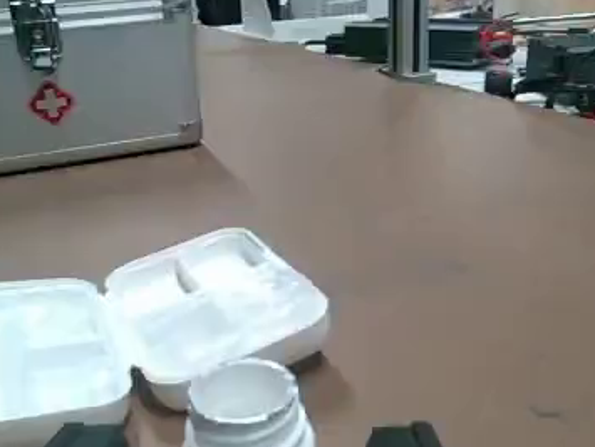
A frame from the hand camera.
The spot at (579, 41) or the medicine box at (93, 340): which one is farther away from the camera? The spot at (579, 41).
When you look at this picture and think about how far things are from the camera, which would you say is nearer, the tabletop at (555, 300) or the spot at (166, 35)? The tabletop at (555, 300).
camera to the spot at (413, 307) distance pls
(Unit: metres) Approximately 0.299 metres.
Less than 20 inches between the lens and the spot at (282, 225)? Yes.
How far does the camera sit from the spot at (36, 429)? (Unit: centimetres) Approximately 20.6 centimetres.
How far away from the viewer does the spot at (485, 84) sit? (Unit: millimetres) Approximately 792 millimetres.
